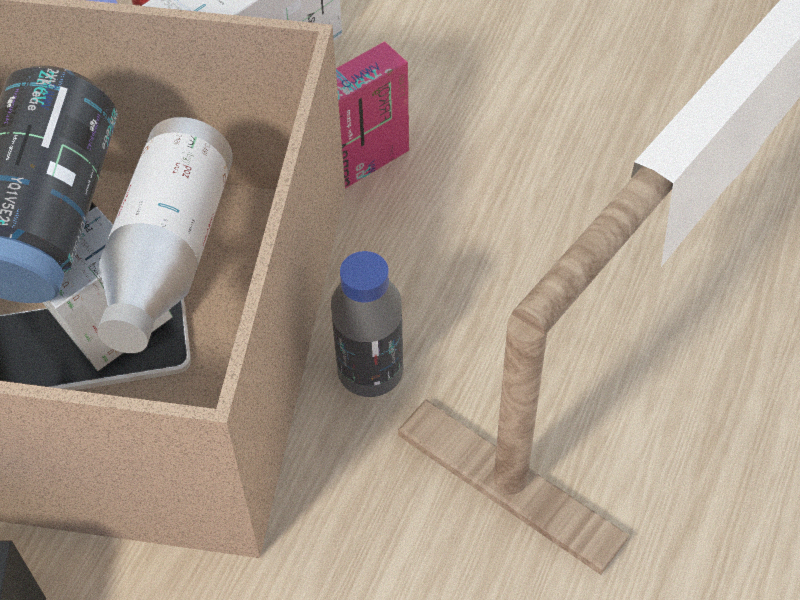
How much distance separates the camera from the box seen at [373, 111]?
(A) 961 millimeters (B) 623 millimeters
(A) 961 millimeters
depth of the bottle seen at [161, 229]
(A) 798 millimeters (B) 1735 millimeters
(A) 798 millimeters
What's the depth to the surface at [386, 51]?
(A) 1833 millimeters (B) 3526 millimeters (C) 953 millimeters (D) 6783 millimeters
(C) 953 millimeters
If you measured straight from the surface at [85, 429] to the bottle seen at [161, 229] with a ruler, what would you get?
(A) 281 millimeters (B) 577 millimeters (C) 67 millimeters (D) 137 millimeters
(D) 137 millimeters
